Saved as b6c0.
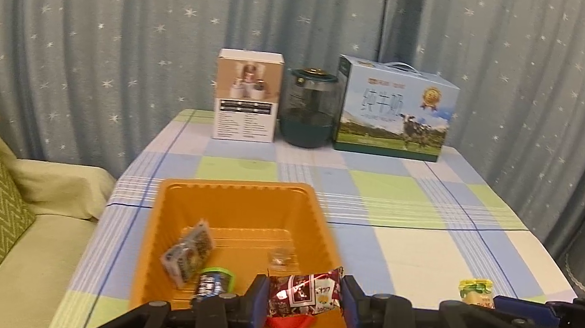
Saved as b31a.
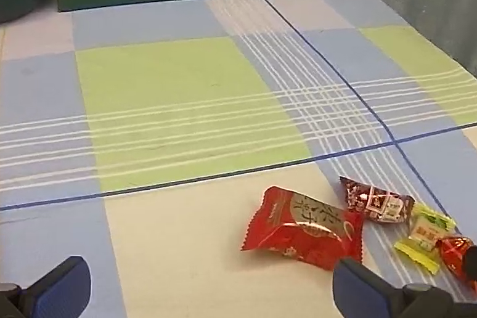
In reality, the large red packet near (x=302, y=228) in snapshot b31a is 3.6 centimeters wide.
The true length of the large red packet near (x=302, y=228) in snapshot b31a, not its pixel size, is 6.5 centimeters.
